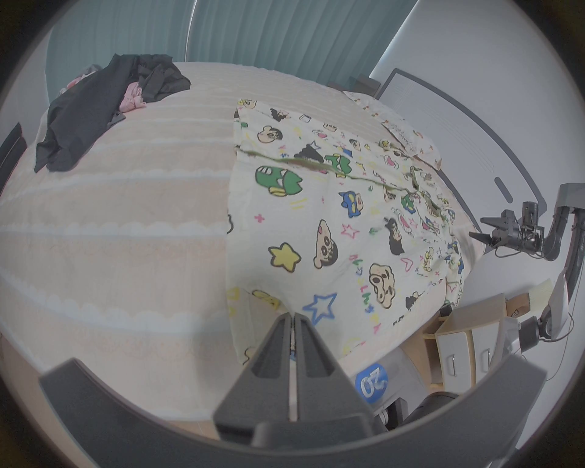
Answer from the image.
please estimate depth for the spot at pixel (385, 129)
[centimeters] 64.4 cm.
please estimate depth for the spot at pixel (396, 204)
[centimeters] 25.5 cm.
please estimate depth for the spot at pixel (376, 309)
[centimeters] 12.2 cm.
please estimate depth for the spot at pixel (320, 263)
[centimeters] 13.1 cm.
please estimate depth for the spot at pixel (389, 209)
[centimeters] 23.6 cm.
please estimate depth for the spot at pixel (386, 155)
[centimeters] 36.2 cm.
